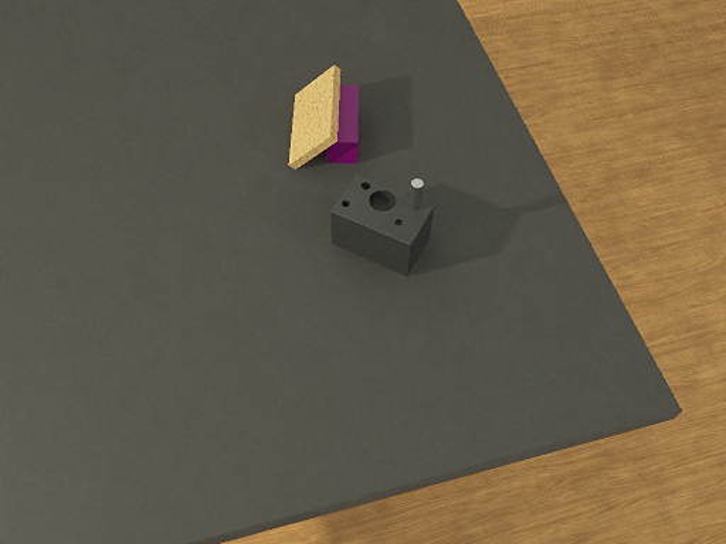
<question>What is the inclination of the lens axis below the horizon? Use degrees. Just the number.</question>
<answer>57</answer>
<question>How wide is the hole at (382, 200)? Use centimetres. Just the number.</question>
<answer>3</answer>
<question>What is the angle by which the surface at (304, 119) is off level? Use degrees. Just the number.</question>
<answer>44</answer>
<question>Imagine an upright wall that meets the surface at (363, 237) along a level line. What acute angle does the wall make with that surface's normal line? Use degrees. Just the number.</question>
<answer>90</answer>
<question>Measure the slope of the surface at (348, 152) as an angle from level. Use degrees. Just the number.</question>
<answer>90</answer>
